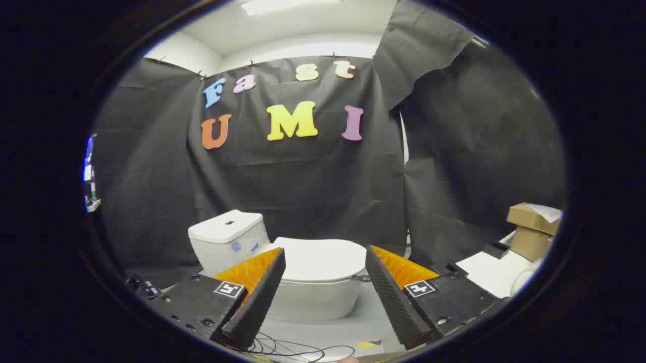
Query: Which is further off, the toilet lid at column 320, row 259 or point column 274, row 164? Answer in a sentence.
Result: Comparing how far the toilet lid at column 320, row 259 and point column 274, row 164 are from the camera, the farther is point column 274, row 164.
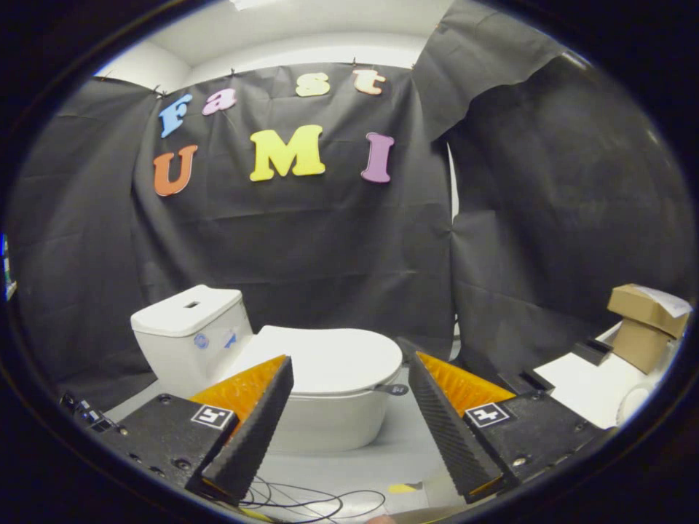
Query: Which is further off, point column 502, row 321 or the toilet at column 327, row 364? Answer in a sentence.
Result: Comparing how far point column 502, row 321 and the toilet at column 327, row 364 are from the camera, the farther is point column 502, row 321.
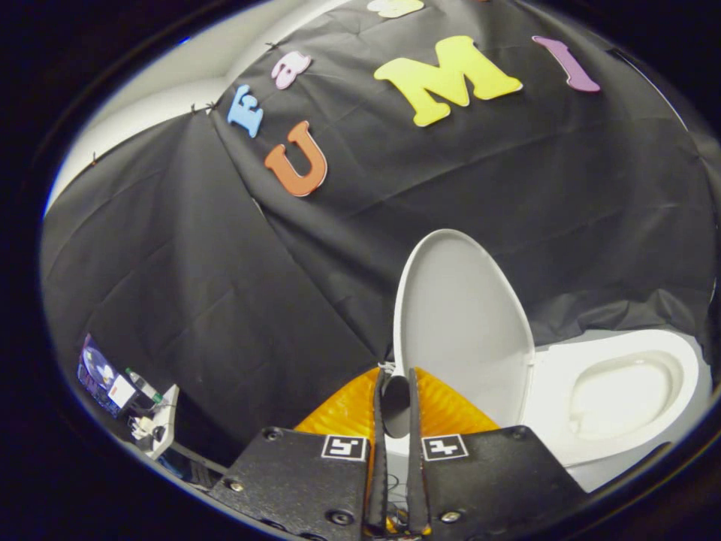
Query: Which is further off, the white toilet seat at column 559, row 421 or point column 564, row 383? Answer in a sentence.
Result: Comparing how far the white toilet seat at column 559, row 421 and point column 564, row 383 are from the camera, the farther is point column 564, row 383.
